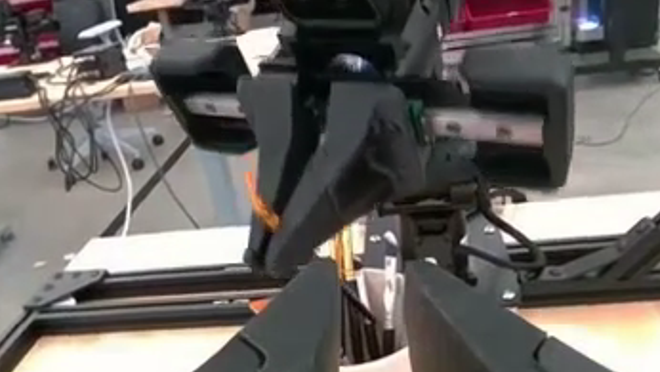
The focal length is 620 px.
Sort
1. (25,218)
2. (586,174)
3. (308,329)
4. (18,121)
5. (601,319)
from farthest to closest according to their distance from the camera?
(18,121) > (25,218) > (586,174) > (601,319) > (308,329)

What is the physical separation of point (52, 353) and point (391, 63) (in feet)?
1.408

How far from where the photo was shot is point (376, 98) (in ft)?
0.770

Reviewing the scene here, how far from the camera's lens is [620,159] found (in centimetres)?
269.4

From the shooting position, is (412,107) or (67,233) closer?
(412,107)

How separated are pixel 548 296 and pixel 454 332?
1.469ft

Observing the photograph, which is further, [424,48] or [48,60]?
[48,60]

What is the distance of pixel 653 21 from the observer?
3567mm

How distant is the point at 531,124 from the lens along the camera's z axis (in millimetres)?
233

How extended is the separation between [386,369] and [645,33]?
388.8 cm

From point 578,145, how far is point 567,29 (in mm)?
1257

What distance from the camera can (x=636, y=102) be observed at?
10.833 ft

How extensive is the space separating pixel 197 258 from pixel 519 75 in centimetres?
48.1

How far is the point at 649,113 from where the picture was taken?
3.136 metres

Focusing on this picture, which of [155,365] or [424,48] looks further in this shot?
[155,365]

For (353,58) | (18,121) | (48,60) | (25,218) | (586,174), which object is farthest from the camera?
(18,121)

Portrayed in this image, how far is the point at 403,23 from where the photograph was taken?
0.252 m

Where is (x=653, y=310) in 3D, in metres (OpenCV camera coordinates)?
(0.247, 0.095, 0.475)

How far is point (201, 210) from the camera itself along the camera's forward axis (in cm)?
282.0

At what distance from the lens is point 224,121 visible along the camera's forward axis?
0.311 meters

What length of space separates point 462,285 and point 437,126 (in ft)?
0.540

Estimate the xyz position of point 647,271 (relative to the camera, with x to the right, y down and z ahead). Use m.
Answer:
(0.245, 0.066, 0.480)

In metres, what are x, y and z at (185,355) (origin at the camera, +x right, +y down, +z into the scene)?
(-0.118, 0.138, 0.501)
